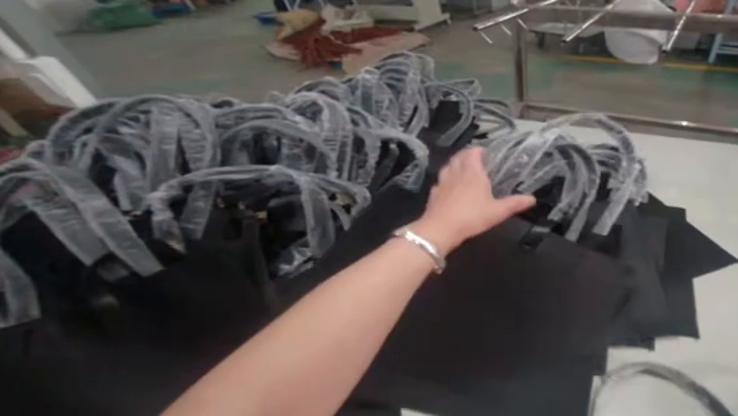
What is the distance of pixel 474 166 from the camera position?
430 millimetres

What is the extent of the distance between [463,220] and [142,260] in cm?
41.0

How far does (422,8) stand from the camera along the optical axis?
4.395 metres

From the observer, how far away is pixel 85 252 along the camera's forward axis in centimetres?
65.8

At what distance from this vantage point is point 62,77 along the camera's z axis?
740mm

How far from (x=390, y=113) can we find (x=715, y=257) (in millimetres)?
683

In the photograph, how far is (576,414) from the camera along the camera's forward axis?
0.482 m

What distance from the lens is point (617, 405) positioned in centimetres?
45.2

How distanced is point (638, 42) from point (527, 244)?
3508 mm

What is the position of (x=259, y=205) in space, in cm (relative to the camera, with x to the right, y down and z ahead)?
(-14.6, -0.8, 71.1)

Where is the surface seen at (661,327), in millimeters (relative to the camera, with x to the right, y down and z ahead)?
(386, 224, 503)

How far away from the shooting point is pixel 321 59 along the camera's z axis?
405.5cm

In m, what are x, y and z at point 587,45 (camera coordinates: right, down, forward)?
(1.928, -1.993, 3.344)

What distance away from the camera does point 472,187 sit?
0.410 m

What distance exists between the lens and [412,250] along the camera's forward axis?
1.155 ft
